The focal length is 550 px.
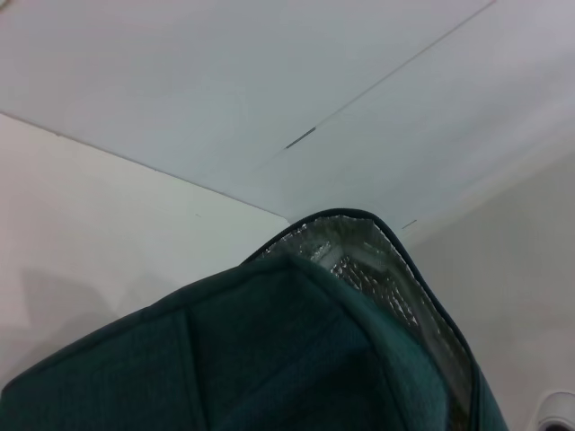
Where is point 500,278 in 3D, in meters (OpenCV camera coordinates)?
(0.554, 0.154, 1.396)

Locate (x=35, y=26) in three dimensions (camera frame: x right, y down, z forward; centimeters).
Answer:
(-15.0, -11.7, 33.6)

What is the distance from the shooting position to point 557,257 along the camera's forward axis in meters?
1.35

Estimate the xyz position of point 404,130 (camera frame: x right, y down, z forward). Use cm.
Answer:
(16.7, -11.9, 74.6)

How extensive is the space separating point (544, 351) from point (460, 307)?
0.21 m

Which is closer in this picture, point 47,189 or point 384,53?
point 47,189

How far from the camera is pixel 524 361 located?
52.55 inches

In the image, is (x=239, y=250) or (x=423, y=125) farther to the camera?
(x=423, y=125)

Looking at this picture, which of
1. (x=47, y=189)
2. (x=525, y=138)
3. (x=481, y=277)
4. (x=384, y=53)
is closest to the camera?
(x=47, y=189)

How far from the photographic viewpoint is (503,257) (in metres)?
1.40

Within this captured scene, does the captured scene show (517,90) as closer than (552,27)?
No

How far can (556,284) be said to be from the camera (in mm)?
1340

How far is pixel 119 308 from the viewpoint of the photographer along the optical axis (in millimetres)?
387

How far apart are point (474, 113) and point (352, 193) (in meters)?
0.22

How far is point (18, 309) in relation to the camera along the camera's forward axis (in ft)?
1.01

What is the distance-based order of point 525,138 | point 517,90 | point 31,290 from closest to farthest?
point 31,290, point 517,90, point 525,138

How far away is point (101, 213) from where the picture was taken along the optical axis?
1.419ft

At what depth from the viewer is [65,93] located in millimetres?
397

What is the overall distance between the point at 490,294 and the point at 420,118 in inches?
32.20

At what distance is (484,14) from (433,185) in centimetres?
50.9

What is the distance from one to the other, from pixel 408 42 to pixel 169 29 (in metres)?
0.27

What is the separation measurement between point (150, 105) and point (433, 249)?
1169 mm

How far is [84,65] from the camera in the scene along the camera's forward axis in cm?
38.2
